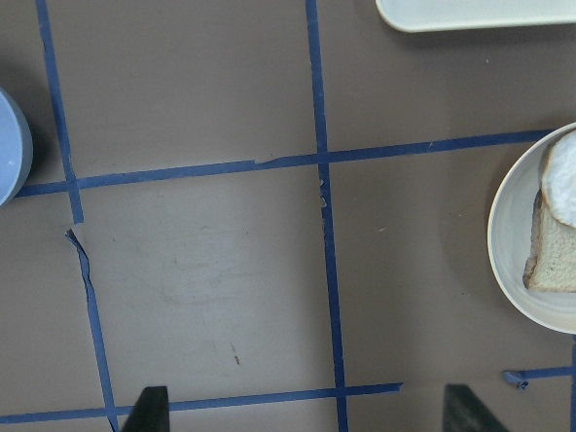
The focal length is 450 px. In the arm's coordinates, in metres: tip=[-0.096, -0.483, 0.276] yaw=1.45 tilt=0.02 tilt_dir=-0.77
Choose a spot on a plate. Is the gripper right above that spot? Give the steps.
Plate: pixel (549, 308)
Going straight down, the gripper lands at: (285, 256)
Gap right in the image: about 0.254 m
Gap up in the image: about -0.054 m
Image right, in the arm's axes = (cos(yaw), sin(yaw)) = (cos(1.45), sin(1.45)) = (0.121, 0.993)
Image up, in the arm's axes = (-sin(yaw), cos(yaw)) = (-0.993, 0.121)
Move = gap right * image right + gap up * image up = 0.254 * (0.121, 0.993) + (-0.054) * (-0.993, 0.121) = (0.084, 0.246) m
New position = tip + move = (-0.096, -0.483) + (0.084, 0.246) = (-0.012, -0.237) m
Distance to move = sqrt(0.084^2 + 0.246^2) = 0.260 m
Lined up (within 0.02 m)? 0.260 >= 0.02, so no
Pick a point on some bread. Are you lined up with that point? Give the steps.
Bread: pixel (551, 263)
Going straight down, the gripper lands at: (285, 256)
Gap right in the image: about 0.249 m
Gap up in the image: about -0.007 m
Image right, in the arm's axes = (cos(yaw), sin(yaw)) = (cos(1.45), sin(1.45)) = (0.121, 0.993)
Image up, in the arm's axes = (-sin(yaw), cos(yaw)) = (-0.993, 0.121)
Move = gap right * image right + gap up * image up = 0.249 * (0.121, 0.993) + (-0.007) * (-0.993, 0.121) = (0.037, 0.246) m
New position = tip + move = (-0.096, -0.483) + (0.037, 0.246) = (-0.059, -0.237) m
Distance to move = sqrt(0.037^2 + 0.246^2) = 0.249 m
Lined up (within 0.02 m)? 0.249 >= 0.02, so no
